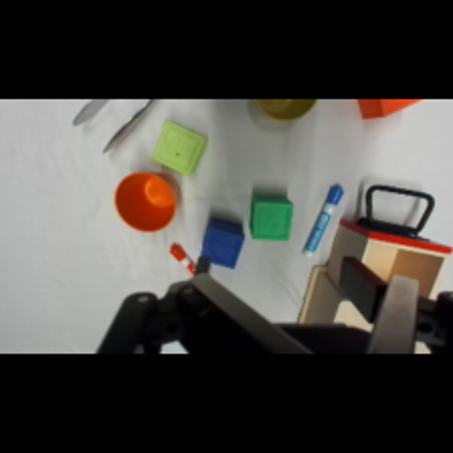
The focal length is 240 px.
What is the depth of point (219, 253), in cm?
37.3
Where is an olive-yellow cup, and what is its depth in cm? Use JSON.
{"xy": [278, 110], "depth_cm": 34.7}
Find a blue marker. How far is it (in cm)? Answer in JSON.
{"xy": [336, 193], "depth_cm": 37.6}
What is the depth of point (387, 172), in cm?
37.8
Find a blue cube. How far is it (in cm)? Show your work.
Position in the image: (223, 241)
Opposite edges: (218, 263), (228, 224)
Span in pixels = sqrt((228 - 218)^2 + (263 - 224)^2) = 40 px
Real span: about 6.2 cm
Depth = focal length * real span / span in pixels = 240 * 6.2 / 40 = 37.2 cm
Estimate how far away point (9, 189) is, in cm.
39.3
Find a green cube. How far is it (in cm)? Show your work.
Position in the image: (180, 148)
Opposite edges: (159, 139), (198, 157)
Span in pixels = sqrt((198 - 159)^2 + (157 - 139)^2) = 43 px
Real span: about 5.5 cm
Depth = focal length * real span / span in pixels = 240 * 5.5 / 43 = 30.7 cm
